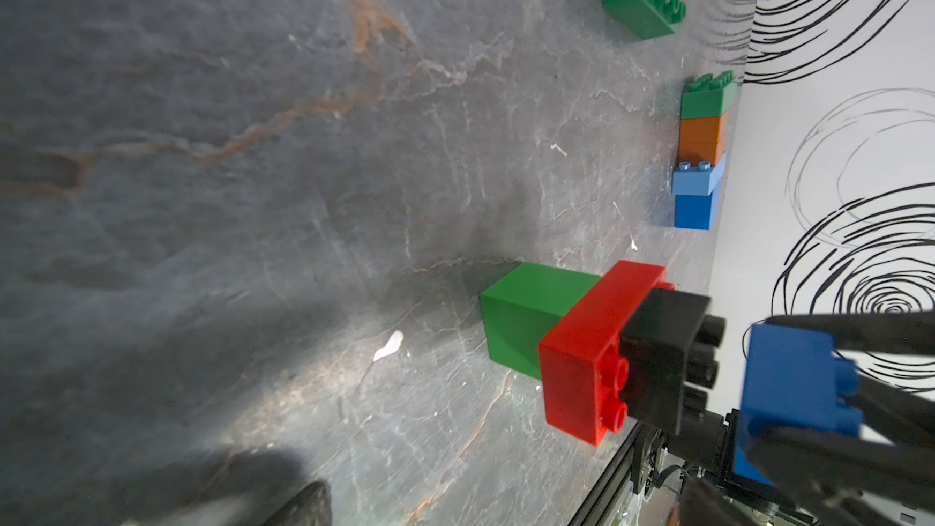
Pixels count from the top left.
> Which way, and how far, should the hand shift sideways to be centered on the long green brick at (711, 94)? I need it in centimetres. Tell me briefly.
Just about 17 cm to the right.
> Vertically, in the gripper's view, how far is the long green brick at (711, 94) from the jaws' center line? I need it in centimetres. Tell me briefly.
A correction of 9 cm up.
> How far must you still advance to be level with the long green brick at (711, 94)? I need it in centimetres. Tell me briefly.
Still 27 cm.
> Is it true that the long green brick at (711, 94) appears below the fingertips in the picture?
No.
